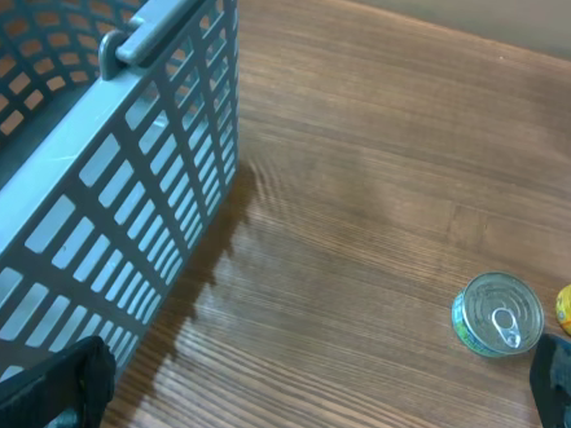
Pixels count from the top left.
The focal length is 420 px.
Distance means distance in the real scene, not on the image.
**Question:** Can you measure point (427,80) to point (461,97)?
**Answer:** Approximately 4.9 cm.

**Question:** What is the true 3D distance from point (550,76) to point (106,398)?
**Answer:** Around 62.9 cm, point to point.

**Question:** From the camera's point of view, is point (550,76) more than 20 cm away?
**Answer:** Yes

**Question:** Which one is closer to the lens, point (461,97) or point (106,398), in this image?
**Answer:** I'd say point (106,398).

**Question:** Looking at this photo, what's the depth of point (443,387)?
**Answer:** Roughly 37.0 cm.

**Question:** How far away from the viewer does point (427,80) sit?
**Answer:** The camera is 53.3 cm from point (427,80).

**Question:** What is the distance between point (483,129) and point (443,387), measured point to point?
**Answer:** They're about 30.7 cm apart.

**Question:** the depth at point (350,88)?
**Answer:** Close to 53.1 cm.

